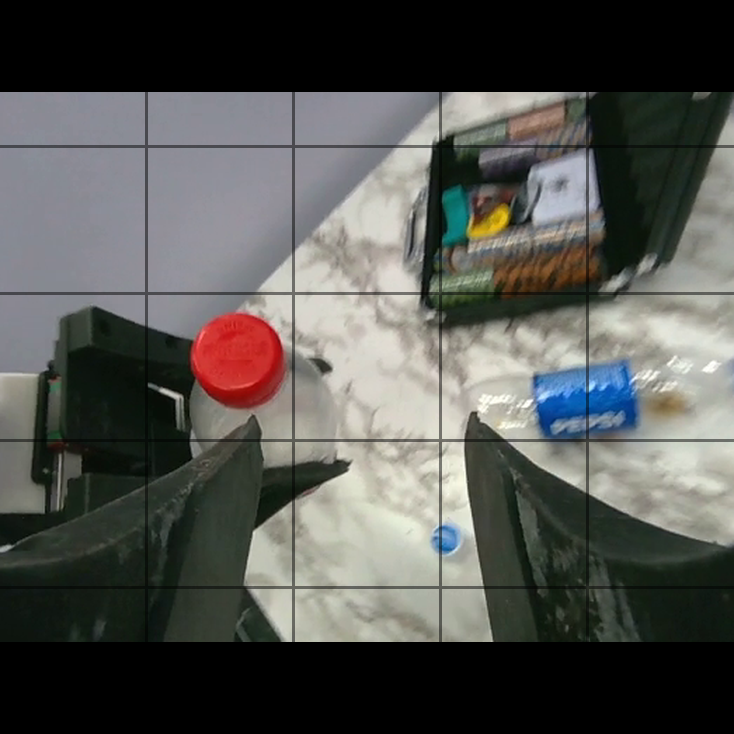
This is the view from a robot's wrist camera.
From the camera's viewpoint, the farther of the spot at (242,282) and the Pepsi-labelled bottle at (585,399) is the spot at (242,282).
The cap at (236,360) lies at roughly 18.6 cm from the camera.
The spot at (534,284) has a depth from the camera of 53.3 cm.
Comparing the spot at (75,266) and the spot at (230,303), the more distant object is the spot at (230,303).
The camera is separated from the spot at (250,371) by 18.5 cm.
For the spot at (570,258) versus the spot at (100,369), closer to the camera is the spot at (100,369).
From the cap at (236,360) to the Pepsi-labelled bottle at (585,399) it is 32.6 cm.
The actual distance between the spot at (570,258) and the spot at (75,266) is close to 55.5 cm.
